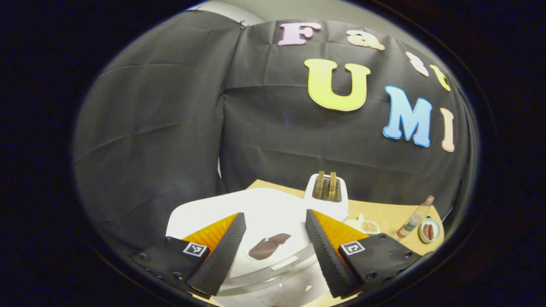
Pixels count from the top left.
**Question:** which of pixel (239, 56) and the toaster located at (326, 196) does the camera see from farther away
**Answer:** pixel (239, 56)

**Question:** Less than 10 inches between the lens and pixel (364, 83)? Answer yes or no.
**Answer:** no

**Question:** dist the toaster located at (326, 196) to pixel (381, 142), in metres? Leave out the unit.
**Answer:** 0.497

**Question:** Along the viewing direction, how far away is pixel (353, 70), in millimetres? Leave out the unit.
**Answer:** 497

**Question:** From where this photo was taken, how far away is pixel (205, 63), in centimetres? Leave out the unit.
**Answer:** 58.0

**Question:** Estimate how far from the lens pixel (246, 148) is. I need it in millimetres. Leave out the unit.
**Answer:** 870

